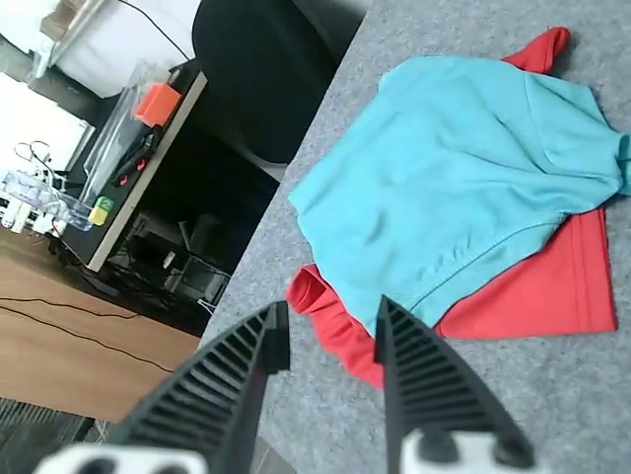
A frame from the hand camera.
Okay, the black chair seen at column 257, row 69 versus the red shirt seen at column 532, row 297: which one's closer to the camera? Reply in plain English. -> The red shirt is closest.
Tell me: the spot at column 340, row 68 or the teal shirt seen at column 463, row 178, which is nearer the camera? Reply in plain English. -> The teal shirt seen at column 463, row 178 is the nearer one.
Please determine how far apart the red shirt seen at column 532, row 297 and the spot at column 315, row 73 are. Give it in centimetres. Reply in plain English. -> That's roughly 54.0 centimeters.
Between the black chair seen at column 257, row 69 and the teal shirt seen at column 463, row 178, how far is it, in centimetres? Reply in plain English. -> That's roughly 55.2 centimeters.
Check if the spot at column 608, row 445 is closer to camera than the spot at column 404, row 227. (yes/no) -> yes
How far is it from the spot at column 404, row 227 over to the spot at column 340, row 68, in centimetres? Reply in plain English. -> My estimate is 34.5 centimeters.
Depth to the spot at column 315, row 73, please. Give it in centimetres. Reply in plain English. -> The camera is 71.5 centimeters from the spot at column 315, row 73.
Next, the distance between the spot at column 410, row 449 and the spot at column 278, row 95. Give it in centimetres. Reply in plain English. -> The distance is about 81.5 centimeters.
